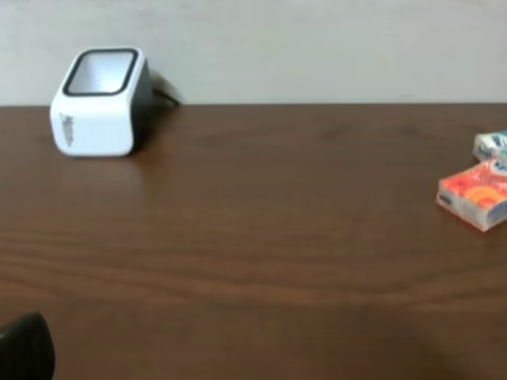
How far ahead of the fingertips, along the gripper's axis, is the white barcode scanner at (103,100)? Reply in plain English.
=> For the fingertips to be even with the white barcode scanner at (103,100), the arm must advance 15.7 in.
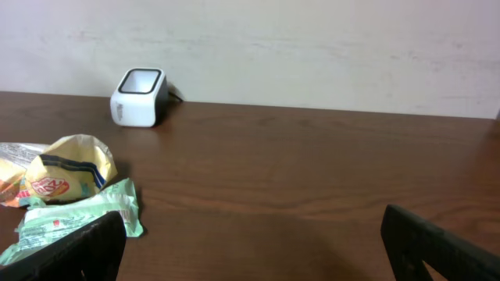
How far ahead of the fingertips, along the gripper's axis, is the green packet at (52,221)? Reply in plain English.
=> For the fingertips to be even with the green packet at (52,221), the arm must advance 5.0 in.
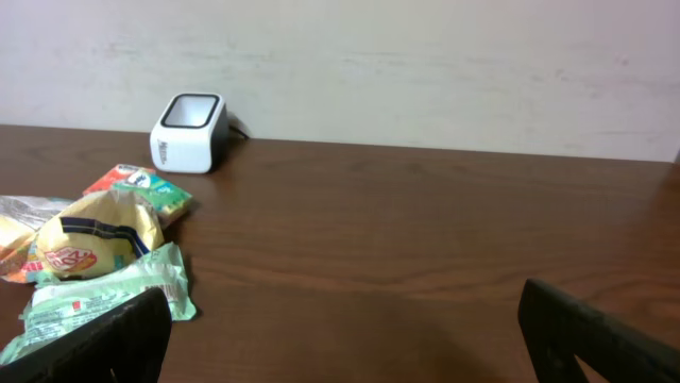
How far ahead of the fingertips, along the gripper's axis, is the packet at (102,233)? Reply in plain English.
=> For the fingertips to be even with the packet at (102,233), the arm must advance 7.0 in.
